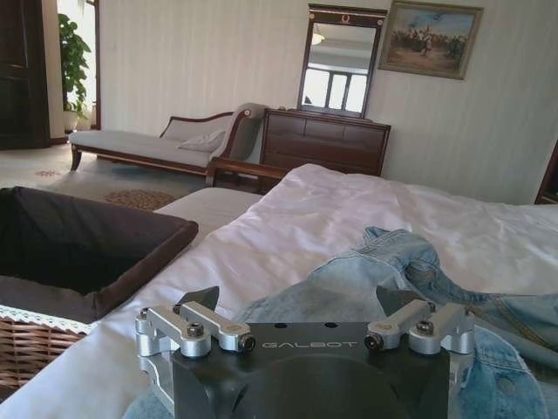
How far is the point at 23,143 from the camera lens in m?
4.047

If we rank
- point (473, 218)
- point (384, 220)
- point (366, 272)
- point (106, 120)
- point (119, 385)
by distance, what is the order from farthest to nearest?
point (106, 120)
point (473, 218)
point (384, 220)
point (366, 272)
point (119, 385)

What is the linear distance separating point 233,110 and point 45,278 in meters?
3.306

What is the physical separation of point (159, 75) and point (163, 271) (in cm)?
383.9

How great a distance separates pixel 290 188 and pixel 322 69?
2640 mm

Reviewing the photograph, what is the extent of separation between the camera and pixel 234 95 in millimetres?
3697

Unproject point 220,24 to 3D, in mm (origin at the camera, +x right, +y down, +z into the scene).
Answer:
(-618, -1965, 3530)

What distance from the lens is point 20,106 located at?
3.949 meters

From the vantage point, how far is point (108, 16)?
3.732 meters

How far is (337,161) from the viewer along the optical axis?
3.187 metres

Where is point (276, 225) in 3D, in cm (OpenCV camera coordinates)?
(-0.7, 2.7, 80.1)

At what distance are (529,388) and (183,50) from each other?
406.5 centimetres

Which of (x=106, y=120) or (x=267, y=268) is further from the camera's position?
(x=106, y=120)

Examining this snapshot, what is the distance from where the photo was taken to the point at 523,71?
3.140 meters

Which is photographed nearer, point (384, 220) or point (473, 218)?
point (384, 220)

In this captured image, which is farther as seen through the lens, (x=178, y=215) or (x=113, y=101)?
(x=113, y=101)

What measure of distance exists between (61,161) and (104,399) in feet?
13.610

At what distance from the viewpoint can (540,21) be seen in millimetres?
3019

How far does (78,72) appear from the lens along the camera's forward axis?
196.64 inches

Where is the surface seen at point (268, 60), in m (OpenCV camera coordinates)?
(-0.113, -1.582, 3.533)

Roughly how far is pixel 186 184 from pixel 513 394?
343.5 centimetres

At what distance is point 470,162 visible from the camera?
3.427 metres

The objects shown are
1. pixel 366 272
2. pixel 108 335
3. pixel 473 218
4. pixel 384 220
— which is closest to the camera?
pixel 108 335
